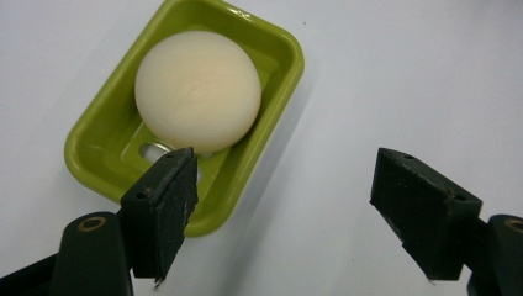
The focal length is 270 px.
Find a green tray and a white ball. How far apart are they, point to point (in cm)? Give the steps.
Green tray: pixel (110, 135), depth ~ 15.5 cm
White ball: pixel (199, 89), depth ~ 13.6 cm
Gap in the image plane ~ 6.0 cm
Depth gap = 15.5 - 13.6 = 1.9 cm
Straight-line distance = sqrt(gap in the image plane**2 + depth gap**2) = sqrt(6.0**2 + 1.9**2) = 6.3 cm
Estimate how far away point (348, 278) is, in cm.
16.4
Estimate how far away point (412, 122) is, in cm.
19.1
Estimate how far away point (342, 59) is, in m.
0.20
